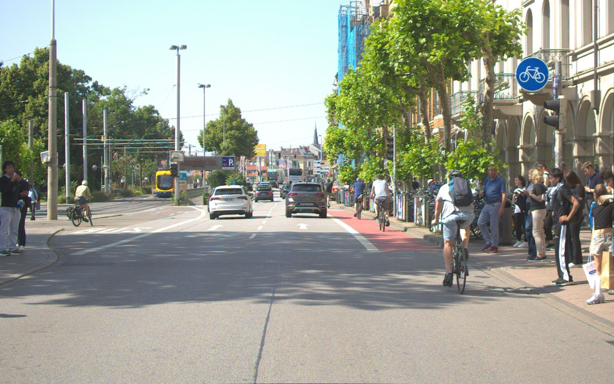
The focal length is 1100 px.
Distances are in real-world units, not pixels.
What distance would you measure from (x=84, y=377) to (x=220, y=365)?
1.11 m

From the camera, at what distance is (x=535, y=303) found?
46.8 feet

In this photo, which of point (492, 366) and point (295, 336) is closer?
point (492, 366)

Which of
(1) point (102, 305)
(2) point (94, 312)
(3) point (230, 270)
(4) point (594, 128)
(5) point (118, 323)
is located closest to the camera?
(5) point (118, 323)

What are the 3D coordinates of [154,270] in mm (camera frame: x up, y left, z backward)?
(-1350, 2464, -18000)

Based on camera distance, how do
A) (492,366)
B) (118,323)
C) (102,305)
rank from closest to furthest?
(492,366), (118,323), (102,305)

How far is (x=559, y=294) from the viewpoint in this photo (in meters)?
15.3

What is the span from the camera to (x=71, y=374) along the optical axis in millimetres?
8531

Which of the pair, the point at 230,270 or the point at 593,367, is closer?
the point at 593,367

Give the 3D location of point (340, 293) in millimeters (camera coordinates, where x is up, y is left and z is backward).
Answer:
(-1419, -487, -14865)

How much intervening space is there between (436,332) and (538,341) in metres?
1.04

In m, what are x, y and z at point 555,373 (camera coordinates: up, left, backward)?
(-1.54, -2.09, -9.12)

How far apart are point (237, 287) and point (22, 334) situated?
4.95 m

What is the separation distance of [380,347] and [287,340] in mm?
926

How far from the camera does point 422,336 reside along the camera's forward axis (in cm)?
1120

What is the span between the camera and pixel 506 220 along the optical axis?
75.8 ft

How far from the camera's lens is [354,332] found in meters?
11.2

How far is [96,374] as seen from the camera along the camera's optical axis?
28.1 ft

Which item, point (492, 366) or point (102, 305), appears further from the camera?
point (102, 305)

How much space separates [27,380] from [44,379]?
0.47ft

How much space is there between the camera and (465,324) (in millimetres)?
12079

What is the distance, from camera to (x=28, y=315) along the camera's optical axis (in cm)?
1209

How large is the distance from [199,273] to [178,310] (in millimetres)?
4949
